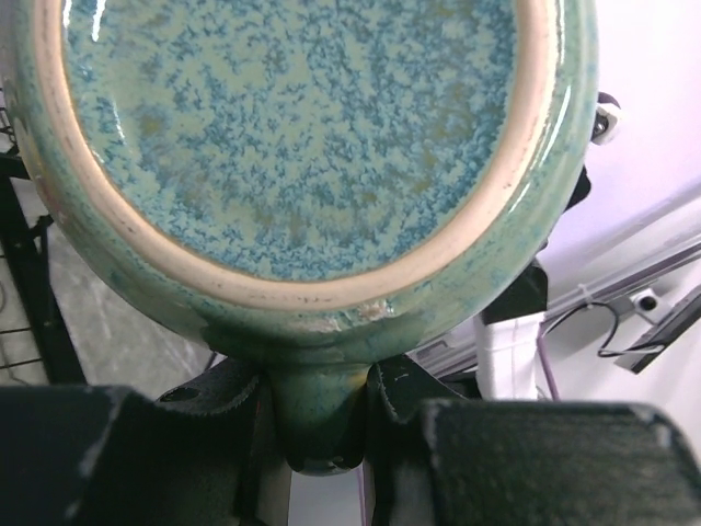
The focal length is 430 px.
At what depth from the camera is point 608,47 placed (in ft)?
1.929

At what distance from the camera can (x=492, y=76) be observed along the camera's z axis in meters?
0.071

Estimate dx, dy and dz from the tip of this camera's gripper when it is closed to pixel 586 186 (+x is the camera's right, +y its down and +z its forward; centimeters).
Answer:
(18.7, -7.8, 17.6)

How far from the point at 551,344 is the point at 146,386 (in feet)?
2.200

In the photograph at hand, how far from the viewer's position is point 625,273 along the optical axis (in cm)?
70.6

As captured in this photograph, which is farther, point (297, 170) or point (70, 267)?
point (70, 267)

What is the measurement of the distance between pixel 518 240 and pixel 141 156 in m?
0.066

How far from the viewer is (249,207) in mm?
73

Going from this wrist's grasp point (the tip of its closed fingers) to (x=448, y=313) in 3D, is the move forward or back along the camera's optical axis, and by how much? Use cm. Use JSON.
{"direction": "back", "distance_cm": 7.3}

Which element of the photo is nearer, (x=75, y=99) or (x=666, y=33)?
(x=75, y=99)

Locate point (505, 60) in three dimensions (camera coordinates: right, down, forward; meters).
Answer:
(0.026, -0.034, 0.070)

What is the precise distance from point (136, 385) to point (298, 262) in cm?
57.1

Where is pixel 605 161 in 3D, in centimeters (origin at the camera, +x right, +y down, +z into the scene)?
(40.6, -16.5, 67.3)

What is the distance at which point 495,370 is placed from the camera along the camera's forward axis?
1.446 ft

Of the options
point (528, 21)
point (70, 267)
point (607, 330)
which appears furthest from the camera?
point (607, 330)

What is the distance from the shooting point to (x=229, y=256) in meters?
0.072

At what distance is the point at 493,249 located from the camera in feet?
0.239

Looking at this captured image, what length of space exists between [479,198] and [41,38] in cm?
7.7

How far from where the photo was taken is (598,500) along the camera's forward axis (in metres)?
0.031

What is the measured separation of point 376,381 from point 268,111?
54 mm

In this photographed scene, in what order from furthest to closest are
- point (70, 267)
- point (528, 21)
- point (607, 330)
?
point (607, 330), point (70, 267), point (528, 21)

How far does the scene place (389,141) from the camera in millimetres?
72

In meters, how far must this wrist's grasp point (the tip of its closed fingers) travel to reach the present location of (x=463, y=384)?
0.460

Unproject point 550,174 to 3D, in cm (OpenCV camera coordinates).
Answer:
(3.4, -1.5, 7.2)

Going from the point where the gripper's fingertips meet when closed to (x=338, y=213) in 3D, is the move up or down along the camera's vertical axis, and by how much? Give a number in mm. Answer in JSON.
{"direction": "up", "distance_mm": 26}
